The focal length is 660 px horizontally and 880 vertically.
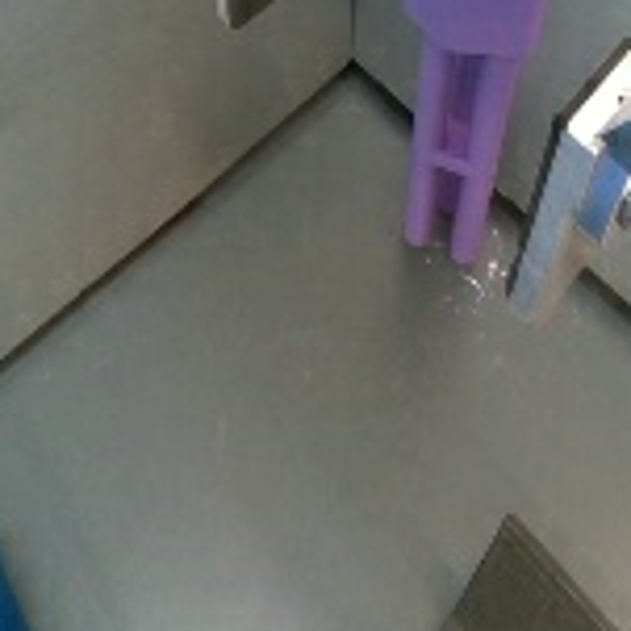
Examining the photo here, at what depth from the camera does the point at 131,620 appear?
0.904ft

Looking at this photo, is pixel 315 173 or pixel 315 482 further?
pixel 315 173

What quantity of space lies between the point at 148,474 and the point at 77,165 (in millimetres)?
121

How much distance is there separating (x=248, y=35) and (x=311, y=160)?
2.52 inches

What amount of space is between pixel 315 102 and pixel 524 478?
206mm

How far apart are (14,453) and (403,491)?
177 mm

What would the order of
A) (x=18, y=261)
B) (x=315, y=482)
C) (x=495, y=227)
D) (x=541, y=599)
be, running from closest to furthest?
(x=541, y=599) < (x=315, y=482) < (x=18, y=261) < (x=495, y=227)

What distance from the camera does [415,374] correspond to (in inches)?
12.57

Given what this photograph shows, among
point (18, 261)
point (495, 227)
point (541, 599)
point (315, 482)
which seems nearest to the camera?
point (541, 599)

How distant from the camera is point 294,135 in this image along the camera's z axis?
15.19 inches

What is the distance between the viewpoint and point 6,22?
30.5 centimetres

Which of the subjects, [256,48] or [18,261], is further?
[256,48]

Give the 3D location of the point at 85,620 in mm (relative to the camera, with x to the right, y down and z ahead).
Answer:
(-93, 93, 276)

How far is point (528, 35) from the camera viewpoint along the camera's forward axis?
24.3cm

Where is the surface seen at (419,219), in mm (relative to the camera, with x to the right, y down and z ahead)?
(54, -37, 336)

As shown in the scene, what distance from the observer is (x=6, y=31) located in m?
0.306

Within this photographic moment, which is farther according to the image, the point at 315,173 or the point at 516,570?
the point at 315,173

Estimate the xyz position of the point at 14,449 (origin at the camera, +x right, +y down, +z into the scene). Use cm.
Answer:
(-13.7, 4.6, 30.7)

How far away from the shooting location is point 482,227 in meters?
0.331

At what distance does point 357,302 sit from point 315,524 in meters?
0.089

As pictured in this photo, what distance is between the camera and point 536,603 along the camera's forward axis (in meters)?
0.246

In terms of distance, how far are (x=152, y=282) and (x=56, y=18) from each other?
0.108m

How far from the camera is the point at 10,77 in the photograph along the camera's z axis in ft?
1.013
